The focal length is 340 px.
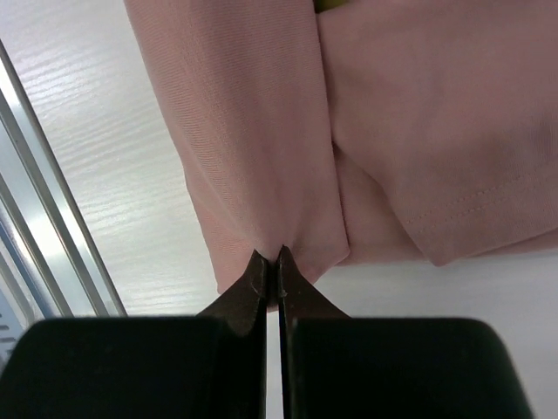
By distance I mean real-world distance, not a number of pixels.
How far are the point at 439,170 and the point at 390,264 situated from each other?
53 mm

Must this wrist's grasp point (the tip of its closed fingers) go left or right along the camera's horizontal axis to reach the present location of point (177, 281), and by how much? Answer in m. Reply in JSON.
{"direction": "left", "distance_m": 0.059}

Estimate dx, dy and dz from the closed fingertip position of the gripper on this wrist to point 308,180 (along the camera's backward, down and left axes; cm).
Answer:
(-0.1, -3.4, -1.5)

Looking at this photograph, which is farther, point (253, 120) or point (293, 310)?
point (253, 120)

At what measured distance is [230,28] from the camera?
4.67 inches

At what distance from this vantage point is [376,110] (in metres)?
0.15

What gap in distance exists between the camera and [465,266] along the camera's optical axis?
16.5 cm

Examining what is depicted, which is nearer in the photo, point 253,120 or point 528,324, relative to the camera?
point 253,120

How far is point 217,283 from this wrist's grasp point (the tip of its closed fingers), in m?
0.06

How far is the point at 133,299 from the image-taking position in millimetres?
220

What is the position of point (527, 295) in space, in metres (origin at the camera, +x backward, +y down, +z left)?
(-0.163, 0.041, -0.120)

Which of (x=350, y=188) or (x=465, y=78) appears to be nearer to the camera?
(x=465, y=78)

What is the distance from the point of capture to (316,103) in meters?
0.15

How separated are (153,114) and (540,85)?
0.17m

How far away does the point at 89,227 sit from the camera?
0.21 meters

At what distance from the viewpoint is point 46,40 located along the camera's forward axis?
0.570 ft

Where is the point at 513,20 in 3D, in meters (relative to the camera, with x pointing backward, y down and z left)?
(-0.125, -0.070, -0.087)

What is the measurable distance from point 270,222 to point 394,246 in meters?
0.07

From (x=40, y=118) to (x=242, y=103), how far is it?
138 millimetres

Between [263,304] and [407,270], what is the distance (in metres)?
0.11

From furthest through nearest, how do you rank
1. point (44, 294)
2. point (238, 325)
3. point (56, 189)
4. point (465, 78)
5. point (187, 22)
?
1. point (44, 294)
2. point (56, 189)
3. point (465, 78)
4. point (187, 22)
5. point (238, 325)

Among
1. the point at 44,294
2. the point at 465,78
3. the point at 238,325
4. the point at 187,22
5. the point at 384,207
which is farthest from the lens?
the point at 44,294

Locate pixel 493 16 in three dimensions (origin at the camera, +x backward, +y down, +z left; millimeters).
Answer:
(-126, -72, -81)

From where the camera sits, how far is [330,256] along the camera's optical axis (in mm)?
163

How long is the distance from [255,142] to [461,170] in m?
0.09

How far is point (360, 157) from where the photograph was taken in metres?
0.16

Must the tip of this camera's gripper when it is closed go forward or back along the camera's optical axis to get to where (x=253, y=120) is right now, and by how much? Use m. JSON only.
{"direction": "back", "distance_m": 0.022}
